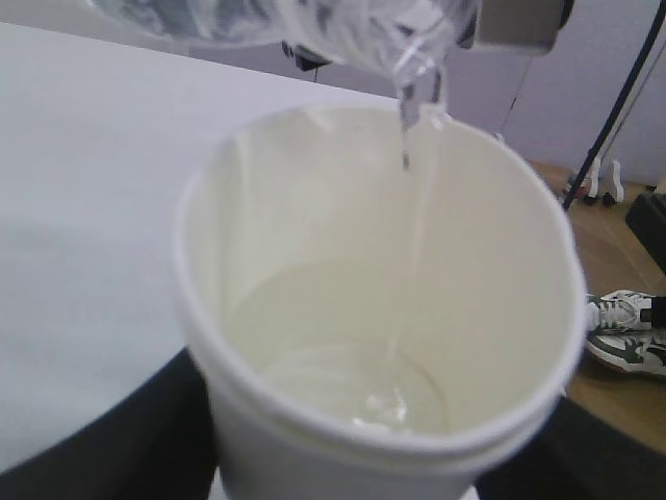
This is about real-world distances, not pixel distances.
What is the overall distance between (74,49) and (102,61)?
0.118ft

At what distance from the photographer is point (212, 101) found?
43.6 centimetres

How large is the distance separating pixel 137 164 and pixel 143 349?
0.16 m

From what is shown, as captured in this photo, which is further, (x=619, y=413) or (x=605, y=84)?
(x=605, y=84)

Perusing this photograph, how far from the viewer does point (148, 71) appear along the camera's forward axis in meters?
0.46

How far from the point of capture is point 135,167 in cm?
33.7

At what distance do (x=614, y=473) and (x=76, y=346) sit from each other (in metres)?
0.21

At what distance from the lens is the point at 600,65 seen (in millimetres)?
1925

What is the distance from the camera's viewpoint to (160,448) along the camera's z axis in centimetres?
7.1

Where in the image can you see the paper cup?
(312, 447)

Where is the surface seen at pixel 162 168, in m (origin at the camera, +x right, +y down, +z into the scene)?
(-0.113, -0.043, 0.341)

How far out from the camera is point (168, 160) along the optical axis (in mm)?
349

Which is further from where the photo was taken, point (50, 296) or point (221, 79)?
point (221, 79)

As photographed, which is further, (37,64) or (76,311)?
(37,64)

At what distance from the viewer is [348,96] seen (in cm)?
49.6

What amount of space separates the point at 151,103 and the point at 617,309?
1.32 m

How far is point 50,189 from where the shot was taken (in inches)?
11.82

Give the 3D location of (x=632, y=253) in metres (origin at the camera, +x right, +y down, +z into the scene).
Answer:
(1.054, 0.073, 1.820)
